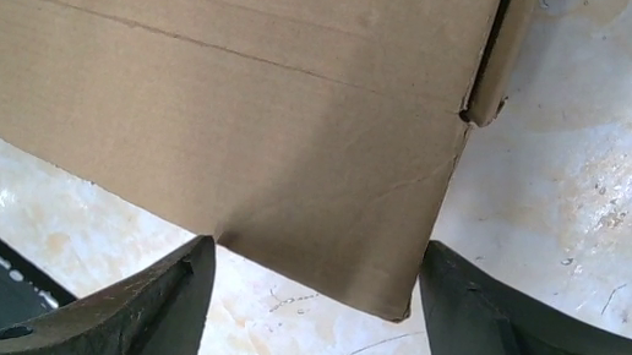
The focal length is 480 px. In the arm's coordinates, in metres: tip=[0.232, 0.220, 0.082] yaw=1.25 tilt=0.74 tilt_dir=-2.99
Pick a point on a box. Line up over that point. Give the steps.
Box: pixel (270, 65)
Where the gripper would land: (311, 251)
Gap right in the image ≈ -0.010 m
Gap up in the image ≈ 0.056 m
Image right, in the arm's axes = (cos(yaw), sin(yaw)) = (cos(1.25), sin(1.25)) = (0.315, 0.949)
Image up, in the arm's axes = (-sin(yaw), cos(yaw)) = (-0.949, 0.315)
Move = gap right · image right + gap up · image up = -0.010 · (0.315, 0.949) + 0.056 · (-0.949, 0.315) = (-0.056, 0.008) m
Goal = tip + move = (0.232, 0.220) + (-0.056, 0.008) = (0.176, 0.228) m
Length of the move = √((-0.056)² + 0.008²) = 0.057 m
Lined up to begin with (within 0.02 m)? 0.057 ≥ 0.02, so no
